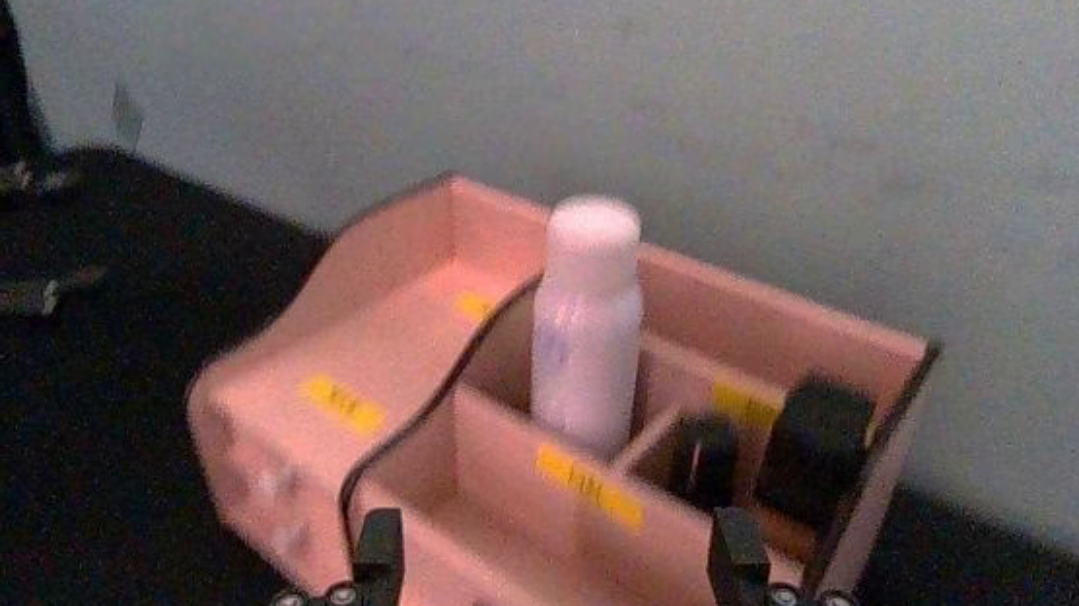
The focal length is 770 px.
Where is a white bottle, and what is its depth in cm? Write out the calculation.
Pixel: (590, 300)
Edges: (534, 321), (639, 331)
Span in the image = √((639 - 534)² + (331 - 321)²) = 105 px
True span ≈ 4.1 cm
Depth = focal length · true span / span in the image = 770 · 4.1 / 105 = 30.1 cm
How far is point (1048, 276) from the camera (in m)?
0.354
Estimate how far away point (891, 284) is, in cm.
40.1
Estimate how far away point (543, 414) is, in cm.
32.5
